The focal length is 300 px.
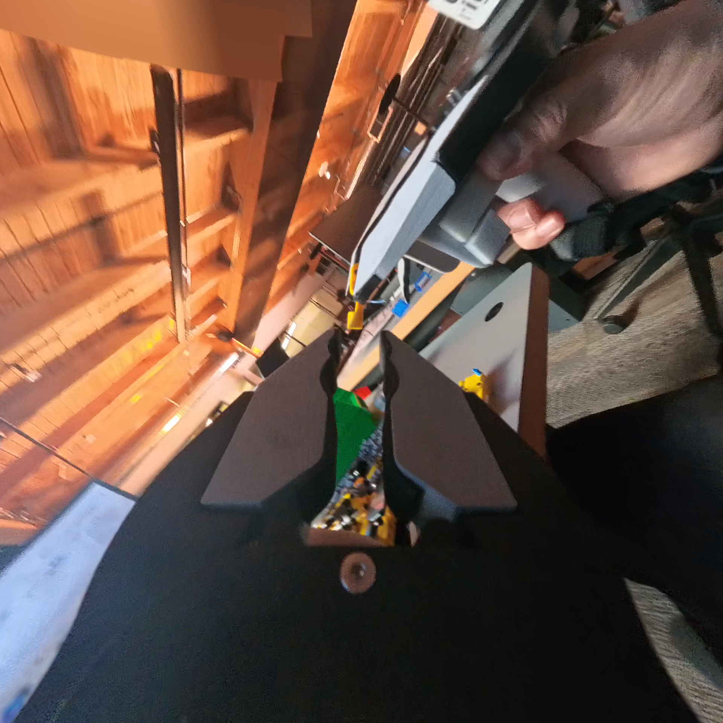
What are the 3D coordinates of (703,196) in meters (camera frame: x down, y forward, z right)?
(-0.351, 0.645, 0.728)

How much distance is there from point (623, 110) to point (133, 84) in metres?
3.884

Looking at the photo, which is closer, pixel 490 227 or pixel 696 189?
pixel 490 227

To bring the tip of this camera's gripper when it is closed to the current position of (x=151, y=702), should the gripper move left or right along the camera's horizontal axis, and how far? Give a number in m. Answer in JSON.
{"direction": "left", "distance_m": 0.026}

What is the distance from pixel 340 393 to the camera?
0.789 meters

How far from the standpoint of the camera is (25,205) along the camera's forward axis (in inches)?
84.05

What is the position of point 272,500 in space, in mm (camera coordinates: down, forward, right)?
(30, 65, -19)

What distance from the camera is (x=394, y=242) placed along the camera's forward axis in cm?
13.4

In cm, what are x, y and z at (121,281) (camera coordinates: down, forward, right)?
(-92.0, 347.3, -275.3)

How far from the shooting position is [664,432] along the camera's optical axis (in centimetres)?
23.0

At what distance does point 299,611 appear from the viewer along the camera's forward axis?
46 mm

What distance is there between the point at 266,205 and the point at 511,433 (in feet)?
17.377

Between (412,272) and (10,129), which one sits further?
(10,129)

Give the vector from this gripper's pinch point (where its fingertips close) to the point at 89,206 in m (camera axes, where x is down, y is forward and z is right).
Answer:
(-1.440, 2.704, -2.565)

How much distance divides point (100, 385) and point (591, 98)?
20.363ft

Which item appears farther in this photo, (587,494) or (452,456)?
(587,494)

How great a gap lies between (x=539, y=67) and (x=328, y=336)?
0.417 feet

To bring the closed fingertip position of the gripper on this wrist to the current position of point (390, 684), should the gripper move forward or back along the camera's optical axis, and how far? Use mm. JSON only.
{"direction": "back", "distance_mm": 113}

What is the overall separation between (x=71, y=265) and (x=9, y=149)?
121.8cm

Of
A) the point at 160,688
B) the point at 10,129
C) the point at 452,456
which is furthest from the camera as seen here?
the point at 10,129

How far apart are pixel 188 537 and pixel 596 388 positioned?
4.325ft

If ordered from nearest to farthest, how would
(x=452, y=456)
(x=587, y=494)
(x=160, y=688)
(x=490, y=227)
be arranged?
(x=160, y=688) → (x=452, y=456) → (x=490, y=227) → (x=587, y=494)

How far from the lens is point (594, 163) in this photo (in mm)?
166

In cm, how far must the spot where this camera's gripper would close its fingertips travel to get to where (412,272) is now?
55.7

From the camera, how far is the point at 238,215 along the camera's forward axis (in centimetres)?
482.0

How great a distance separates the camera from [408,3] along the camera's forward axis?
4916 mm

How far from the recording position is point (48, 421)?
419.6 cm
